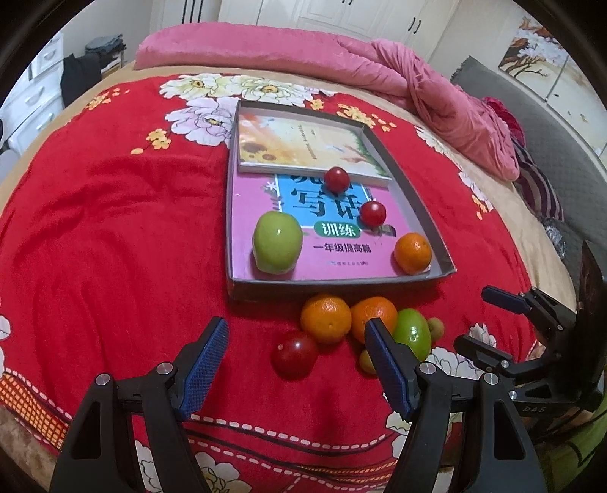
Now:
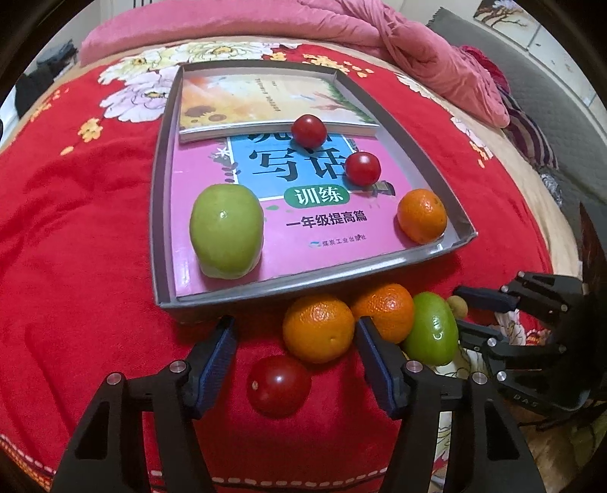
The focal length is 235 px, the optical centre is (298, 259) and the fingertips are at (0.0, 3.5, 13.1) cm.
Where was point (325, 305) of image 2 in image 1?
[332, 301]
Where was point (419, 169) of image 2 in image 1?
[418, 218]
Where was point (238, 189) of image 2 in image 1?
[287, 216]
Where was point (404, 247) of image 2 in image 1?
[396, 274]
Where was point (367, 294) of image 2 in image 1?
[363, 301]
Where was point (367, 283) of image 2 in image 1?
[364, 292]
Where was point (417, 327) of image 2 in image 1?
[399, 330]
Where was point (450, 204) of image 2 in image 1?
[438, 247]
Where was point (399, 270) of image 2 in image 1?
[388, 286]
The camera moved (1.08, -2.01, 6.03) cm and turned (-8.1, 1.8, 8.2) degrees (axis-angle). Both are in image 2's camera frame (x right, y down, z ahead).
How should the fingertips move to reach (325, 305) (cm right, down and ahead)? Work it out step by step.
Match in image 1: (332, 301)
Lens distortion: small
With the camera's turn undone = (332, 301) rotated by (8.1, -1.8, -8.2) degrees = (327, 263)
Disparity in y = 263 - 305 = -42 px
Pixels from centre = 263 - 259 = 4 px
Depth = (focal length × move down - pixels from centre × move ahead) / disparity = (235 × (-2.01) - 4 × 6.03) / (-42) = (-472.35 - 24.12) / (-42) = -496.47 / (-42) = 11.8 cm
Right of the camera = (x - centre x) × depth / focal length = (325 - 298) × 11.8 / 235 = 1.4 cm
Down from the camera = (y - centre y) × depth / focal length = (305 - 259) × 11.8 / 235 = 2.3 cm
Offset = (right, down, depth) - fingertips = (1.4, 2.3, 11.8) - (0.0, 3.5, 13.1) = (1.4, -1.2, -1.3) cm
Would closing now pinch that exact spot? maybe
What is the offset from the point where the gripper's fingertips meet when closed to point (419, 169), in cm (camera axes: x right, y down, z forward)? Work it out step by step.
Match in image 1: (418, 218)
Lens distortion: too large to triangulate
Estimated depth ≈ 19.8 cm
Right of the camera ≈ 12.0 cm
Down from the camera ≈ -9.0 cm
Offset = (right, down, depth) - fingertips = (12.0, -9.0, 19.8) - (0.0, 3.5, 13.1) = (12.0, -12.5, 6.7) cm
Would closing now pinch that exact spot? no
